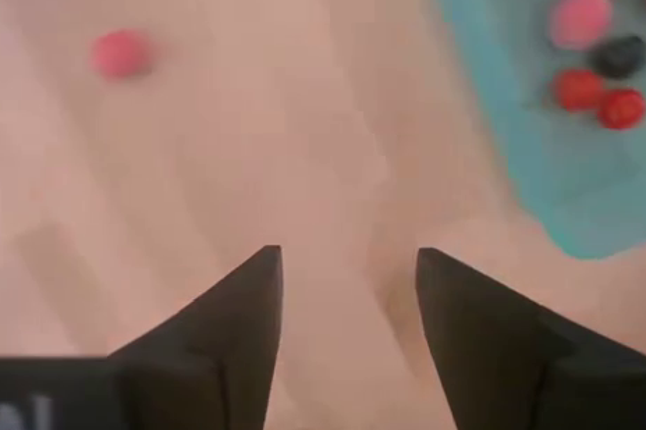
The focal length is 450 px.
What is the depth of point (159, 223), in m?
0.32
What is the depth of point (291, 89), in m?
0.29
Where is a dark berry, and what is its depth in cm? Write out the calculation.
Location: (618, 57)
Opposite edges: (616, 38), (621, 78)
Size in pixels = √((621 - 616)² + (78 - 38)²) = 40 px
Real size ≈ 2.3 cm
Depth = focal length × real size / size in pixels = 450 × 2.3 / 40 = 25.9 cm
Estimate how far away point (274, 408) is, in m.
0.35
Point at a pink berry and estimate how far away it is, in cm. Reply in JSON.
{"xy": [581, 11], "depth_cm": 25.4}
